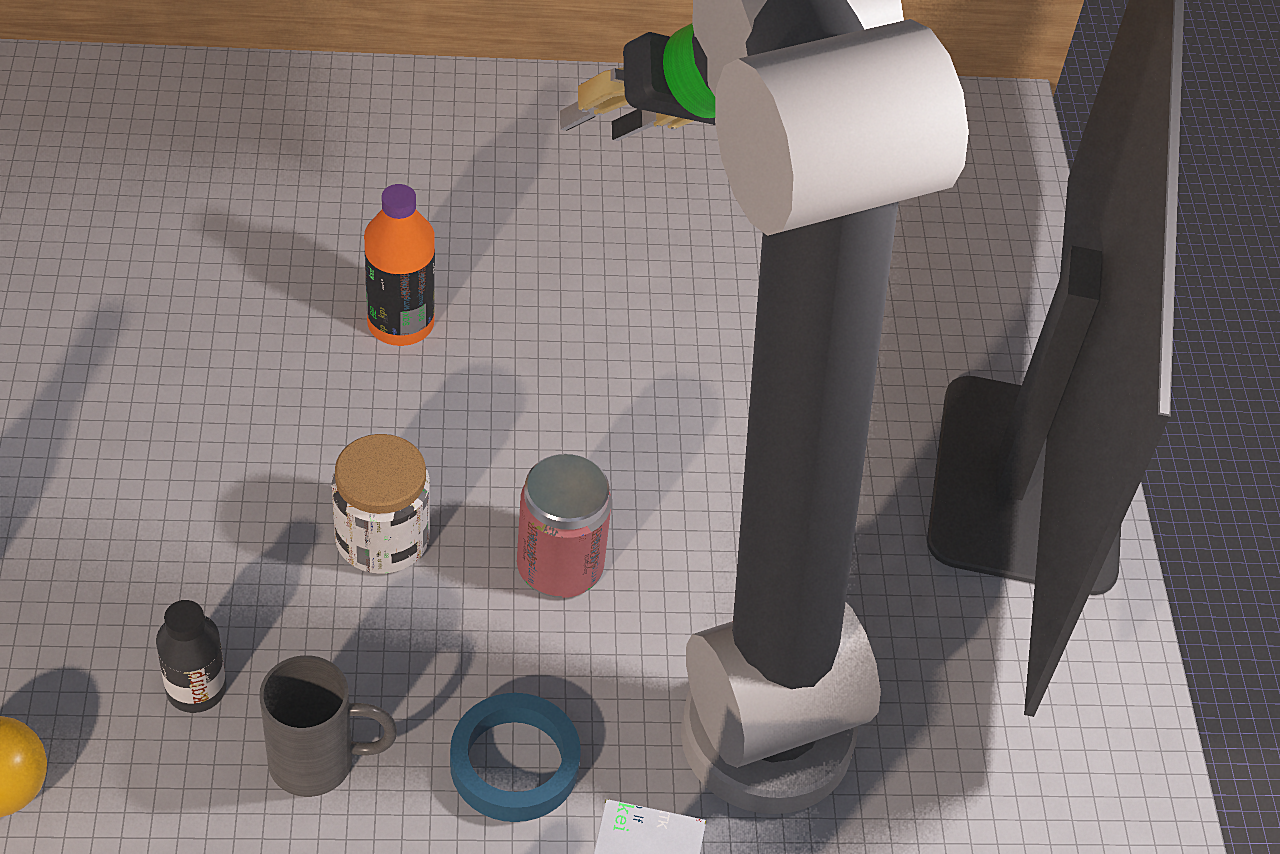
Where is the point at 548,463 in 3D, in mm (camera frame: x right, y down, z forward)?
(-76, 30, 1696)

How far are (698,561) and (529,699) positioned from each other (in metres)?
0.22

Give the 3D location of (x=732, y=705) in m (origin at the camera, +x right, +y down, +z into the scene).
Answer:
(0.070, 0.211, 1.552)

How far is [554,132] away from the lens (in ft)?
6.90

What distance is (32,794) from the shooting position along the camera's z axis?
156.2 cm

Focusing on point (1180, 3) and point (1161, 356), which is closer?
point (1161, 356)

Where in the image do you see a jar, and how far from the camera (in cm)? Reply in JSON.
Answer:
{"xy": [381, 503], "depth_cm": 167.4}

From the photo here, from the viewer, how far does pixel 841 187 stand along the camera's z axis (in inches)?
47.51

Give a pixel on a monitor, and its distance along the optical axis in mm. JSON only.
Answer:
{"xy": [1079, 364], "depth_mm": 1677}

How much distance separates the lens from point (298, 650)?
1.70 metres

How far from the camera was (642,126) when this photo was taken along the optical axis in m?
1.67

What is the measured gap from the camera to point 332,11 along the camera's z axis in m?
2.11

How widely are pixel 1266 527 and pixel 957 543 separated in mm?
1077

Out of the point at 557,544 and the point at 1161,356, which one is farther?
the point at 557,544

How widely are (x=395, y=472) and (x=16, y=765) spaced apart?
1.232 ft

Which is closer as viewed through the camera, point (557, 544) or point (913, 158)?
point (913, 158)

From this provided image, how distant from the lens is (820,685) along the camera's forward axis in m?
1.56

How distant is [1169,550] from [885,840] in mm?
1185

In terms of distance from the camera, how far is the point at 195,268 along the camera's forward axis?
1.95 m
